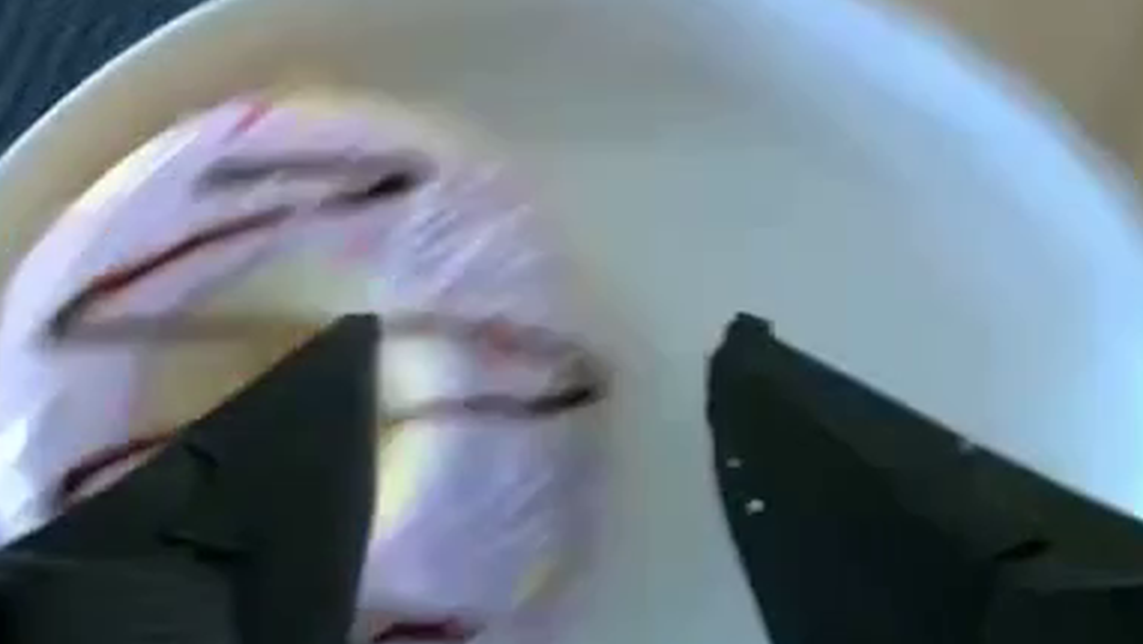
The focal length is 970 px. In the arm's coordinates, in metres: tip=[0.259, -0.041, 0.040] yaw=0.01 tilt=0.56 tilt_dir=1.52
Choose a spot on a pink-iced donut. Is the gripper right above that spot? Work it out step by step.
Pink-iced donut: at (306, 208)
Spot straight below the gripper: (530, 381)
Offset right in the picture ≈ -0.032 m
Offset up in the picture ≈ 0.023 m
Picture right, in the arm's axes = (cos(yaw), sin(yaw)) = (cos(0.01), sin(0.01)) = (1.000, 0.010)
Picture up, in the arm's axes = (-sin(yaw), cos(yaw)) = (-0.010, 1.000)
Move = offset right × picture right + offset up × picture up = -0.032 × (1.000, 0.010) + 0.023 × (-0.010, 1.000) = (-0.032, 0.023) m
Target = tip + move = (0.259, -0.041) + (-0.032, 0.023) = (0.227, -0.018) m
Distance to move = √((-0.032)² + 0.023²) = 0.039 m
Lined up (within 0.02 m)? 0.039 ≥ 0.02, so no
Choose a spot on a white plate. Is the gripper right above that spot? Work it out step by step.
White plate: at (806, 175)
Spot straight below the gripper: (530, 381)
Offset right in the picture ≈ 0.045 m
Offset up in the picture ≈ 0.033 m
Picture right, in the arm's axes = (cos(yaw), sin(yaw)) = (cos(0.01), sin(0.01)) = (1.000, 0.010)
Picture up, in the arm's axes = (-sin(yaw), cos(yaw)) = (-0.010, 1.000)
Move = offset right × picture right + offset up × picture up = 0.045 × (1.000, 0.010) + 0.033 × (-0.010, 1.000) = (0.045, 0.033) m
Target = tip + move = (0.259, -0.041) + (0.045, 0.033) = (0.304, -0.008) m
Distance to move = √(0.045² + 0.033²) = 0.056 m
Lined up (within 0.02 m)? 0.056 ≥ 0.02, so no
